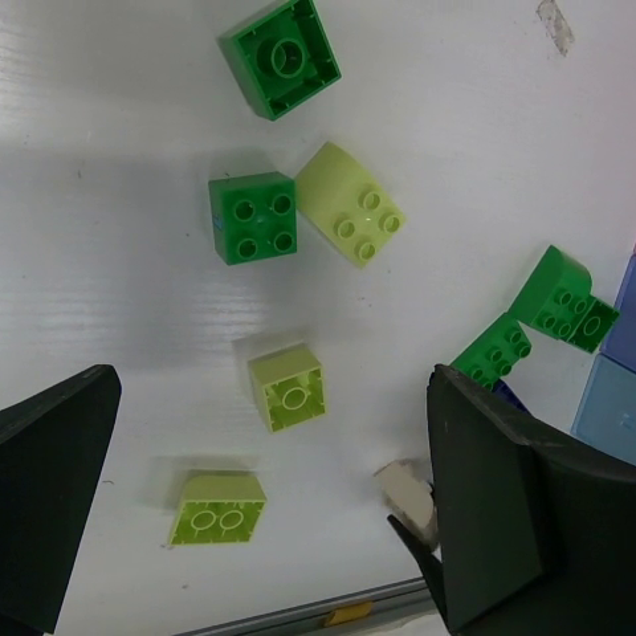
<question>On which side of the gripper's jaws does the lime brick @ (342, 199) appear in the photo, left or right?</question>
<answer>Right</answer>
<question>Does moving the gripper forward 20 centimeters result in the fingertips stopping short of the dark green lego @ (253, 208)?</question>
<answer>No</answer>
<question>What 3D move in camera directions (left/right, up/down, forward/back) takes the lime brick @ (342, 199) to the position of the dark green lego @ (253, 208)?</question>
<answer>Left 3.7 centimeters / down 0.8 centimeters / back 1.7 centimeters</answer>
